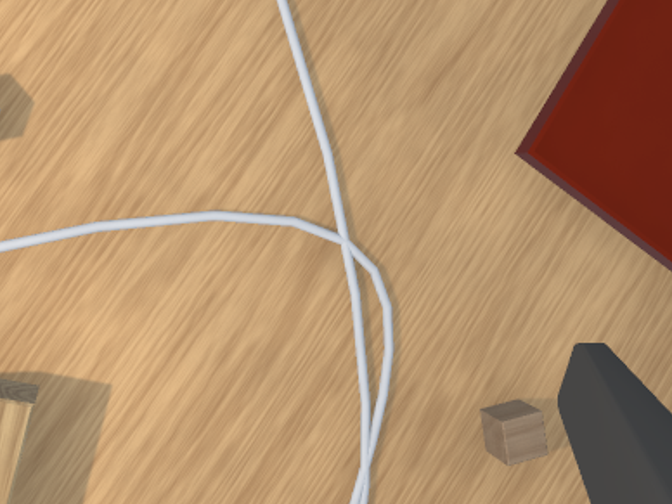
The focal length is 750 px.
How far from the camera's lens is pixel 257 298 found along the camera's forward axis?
0.338 metres

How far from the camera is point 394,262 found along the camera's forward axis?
357mm

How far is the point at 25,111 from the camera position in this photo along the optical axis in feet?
0.978

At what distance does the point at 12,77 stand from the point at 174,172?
0.254 ft

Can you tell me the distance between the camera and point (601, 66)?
37.9 cm

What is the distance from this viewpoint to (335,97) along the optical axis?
340mm

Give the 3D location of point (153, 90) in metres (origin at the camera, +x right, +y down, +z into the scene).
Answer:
(-0.079, -0.070, 0.314)

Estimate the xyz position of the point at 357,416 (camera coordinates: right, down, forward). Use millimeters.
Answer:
(10, 77, 358)

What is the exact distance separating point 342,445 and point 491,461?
3.09 inches

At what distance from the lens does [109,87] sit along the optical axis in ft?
1.011

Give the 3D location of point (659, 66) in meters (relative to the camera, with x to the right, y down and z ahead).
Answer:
(0.163, -0.095, 0.390)

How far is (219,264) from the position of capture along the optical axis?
33.1 centimetres

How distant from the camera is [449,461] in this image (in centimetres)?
37.6

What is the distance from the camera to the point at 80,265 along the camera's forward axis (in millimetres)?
312
